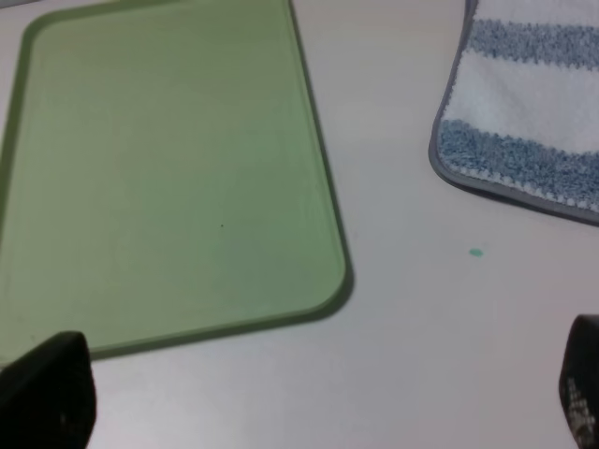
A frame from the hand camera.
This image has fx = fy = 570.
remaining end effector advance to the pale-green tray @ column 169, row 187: 33.0 centimetres
